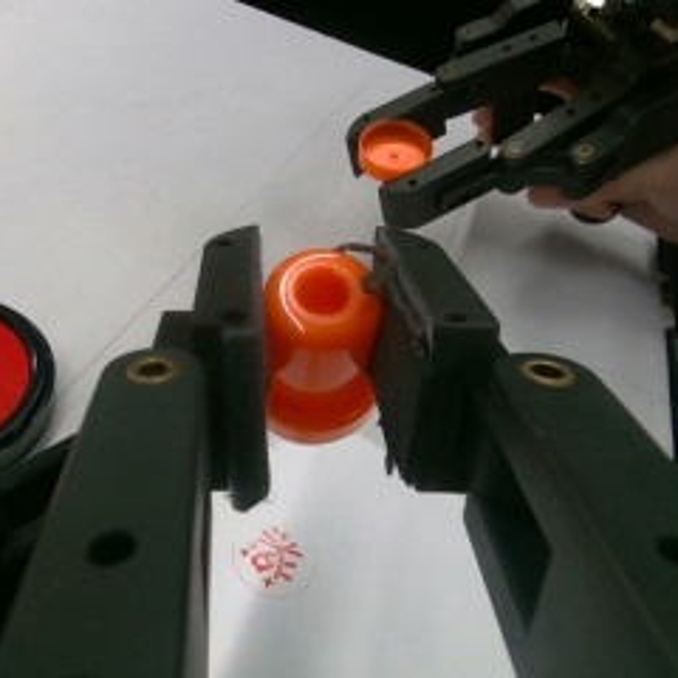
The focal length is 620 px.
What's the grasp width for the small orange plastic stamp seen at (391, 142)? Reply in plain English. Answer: Measured across, the small orange plastic stamp seen at (391, 142) comes to 2.6 cm.
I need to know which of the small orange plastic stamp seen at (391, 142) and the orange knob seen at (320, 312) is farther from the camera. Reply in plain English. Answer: Between the small orange plastic stamp seen at (391, 142) and the orange knob seen at (320, 312), the more distant from the lens is the small orange plastic stamp.
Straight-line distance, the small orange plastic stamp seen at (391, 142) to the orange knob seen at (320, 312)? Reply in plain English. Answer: The small orange plastic stamp seen at (391, 142) and the orange knob seen at (320, 312) sit about 15.3 cm from each other.
